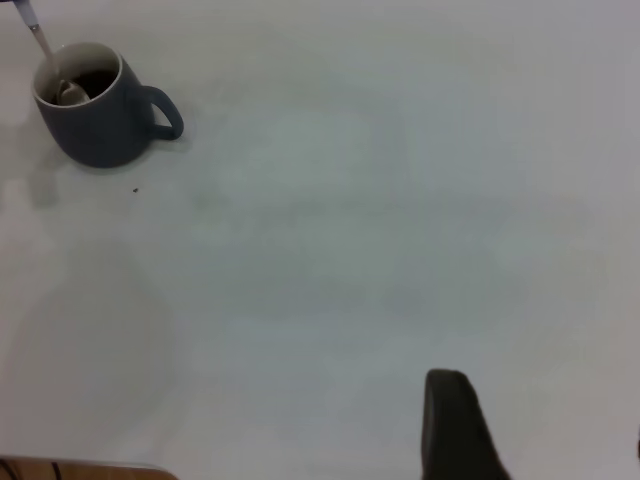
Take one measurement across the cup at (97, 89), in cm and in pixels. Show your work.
Actual span ~ 11.7 cm
Opposite edges: (75, 44), (132, 159)
Apparent span = sqrt((132 - 75)**2 + (159 - 44)**2) = 128 px
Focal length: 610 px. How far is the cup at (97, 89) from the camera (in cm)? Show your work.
Distance = focal length * actual span / apparent span = 610 * 11.7 / 128 = 55.8 cm
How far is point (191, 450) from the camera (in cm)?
45.8
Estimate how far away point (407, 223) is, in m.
0.555
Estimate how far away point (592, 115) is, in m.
0.612
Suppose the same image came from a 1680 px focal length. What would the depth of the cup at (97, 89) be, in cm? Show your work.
Distance = focal length * actual span / apparent span = 1680 * 11.7 / 128 = 153.6 cm
